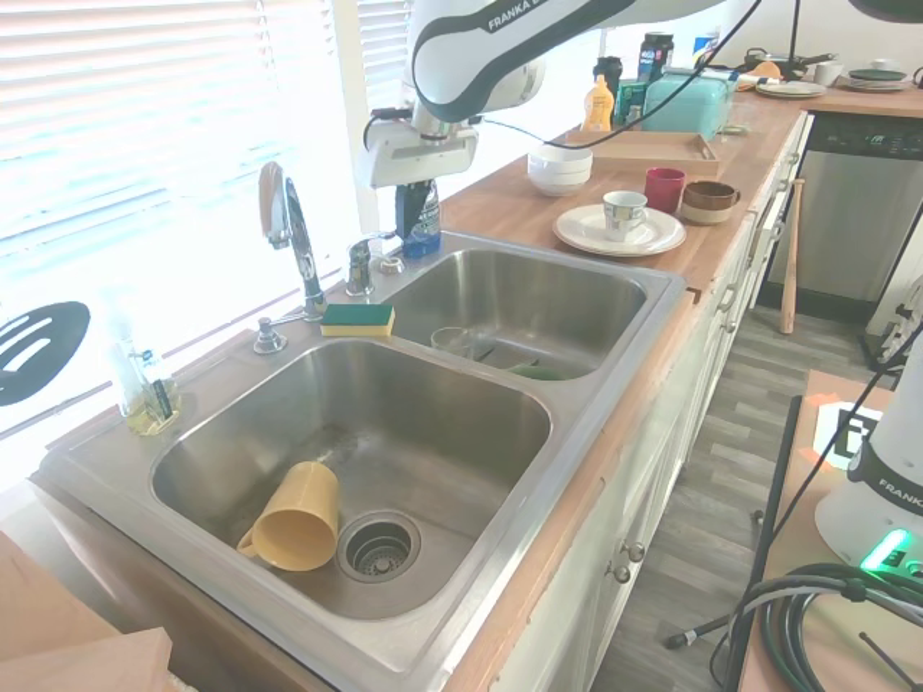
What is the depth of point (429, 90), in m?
0.603
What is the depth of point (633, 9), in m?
0.519
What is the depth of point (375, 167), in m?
0.727
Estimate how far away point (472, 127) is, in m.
0.806
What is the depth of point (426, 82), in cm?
60.0
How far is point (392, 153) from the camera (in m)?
0.738
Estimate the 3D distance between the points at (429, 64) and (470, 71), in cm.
4.7
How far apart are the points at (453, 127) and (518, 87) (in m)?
0.129
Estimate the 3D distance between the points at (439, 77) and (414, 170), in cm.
20.2
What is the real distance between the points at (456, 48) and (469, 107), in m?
0.057
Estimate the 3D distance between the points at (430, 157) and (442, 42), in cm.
22.0
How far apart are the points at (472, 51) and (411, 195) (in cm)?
27.5
